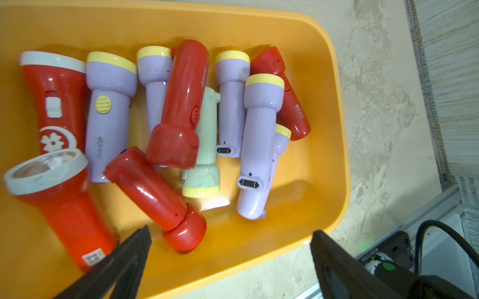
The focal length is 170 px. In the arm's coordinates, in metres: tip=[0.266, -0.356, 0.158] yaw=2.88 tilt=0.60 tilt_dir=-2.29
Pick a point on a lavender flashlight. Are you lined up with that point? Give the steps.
Lavender flashlight: at (265, 85)
Going straight down, the gripper lands at: (207, 198)
Offset right in the picture ≈ 0.063 m
Offset up in the picture ≈ 0.121 m
Picture right, in the arm's axes = (cos(yaw), sin(yaw)) = (cos(2.88), sin(2.88)) = (-0.966, 0.259)
Picture up, in the arm's axes = (-sin(yaw), cos(yaw)) = (-0.259, -0.966)
Move = offset right · picture right + offset up · picture up = 0.063 · (-0.966, 0.259) + 0.121 · (-0.259, -0.966) = (-0.092, -0.101) m
New position = tip + move = (0.266, -0.356) + (-0.092, -0.101) = (0.174, -0.457) m
Length of the move = √((-0.092)² + (-0.101)²) = 0.137 m
Lined up (within 0.02 m)? 0.137 ≥ 0.02, so no
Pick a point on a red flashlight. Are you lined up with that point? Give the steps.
Red flashlight: at (173, 144)
Going straight down, the gripper lands at: (207, 198)
Offset right in the picture ≈ -0.035 m
Offset up in the picture ≈ 0.055 m
Picture right, in the arm's axes = (cos(yaw), sin(yaw)) = (cos(2.88), sin(2.88)) = (-0.966, 0.259)
Picture up, in the arm's axes = (-sin(yaw), cos(yaw)) = (-0.259, -0.966)
Move = offset right · picture right + offset up · picture up = -0.035 · (-0.966, 0.259) + 0.055 · (-0.259, -0.966) = (0.020, -0.062) m
New position = tip + move = (0.266, -0.356) + (0.020, -0.062) = (0.286, -0.418) m
Length of the move = √(0.020² + (-0.062)²) = 0.065 m
Lined up (within 0.02 m)? 0.065 ≥ 0.02, so no
